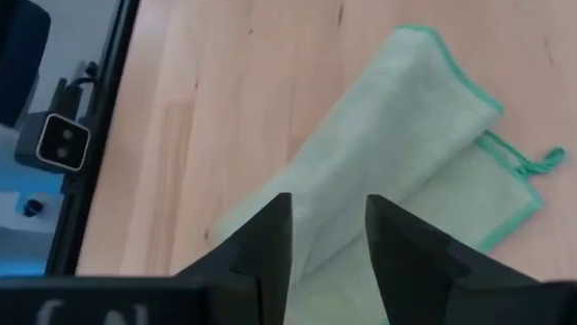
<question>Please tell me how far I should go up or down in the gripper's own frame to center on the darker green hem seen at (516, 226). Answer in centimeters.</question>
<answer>6.5 cm down</answer>
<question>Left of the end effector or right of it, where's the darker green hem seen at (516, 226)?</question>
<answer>right</answer>
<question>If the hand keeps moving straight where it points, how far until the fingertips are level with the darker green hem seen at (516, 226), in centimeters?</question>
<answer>10.4 cm</answer>
